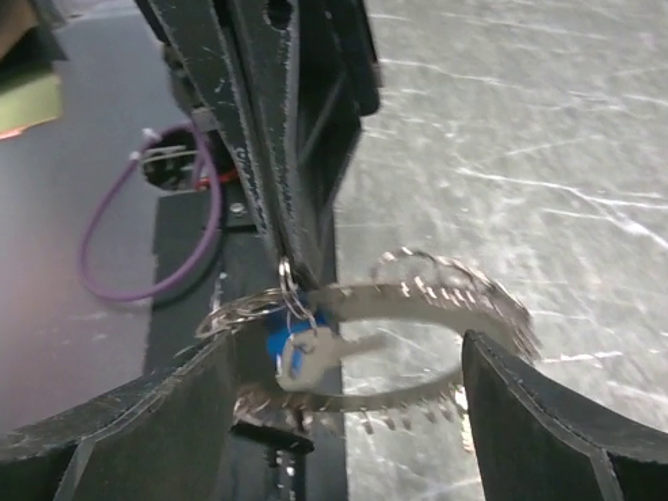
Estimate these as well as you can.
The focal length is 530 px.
**Question:** Which object has the greater depth, pixel column 556, row 168 or pixel column 542, row 480?
**Answer:** Pixel column 556, row 168.

**Question:** What is the distance between the camera and pixel column 18, row 327 (centimeters)?
**Answer:** 45.9 cm.

**Question:** Roughly how far is pixel column 472, row 73 from pixel column 15, row 90 in the actual scene (centimeters)?
**Answer:** 51.3 cm.

**Question:** I'd like the distance from the camera to pixel column 96, row 442. Answer in centimeters.
**Answer:** 7.5 cm.

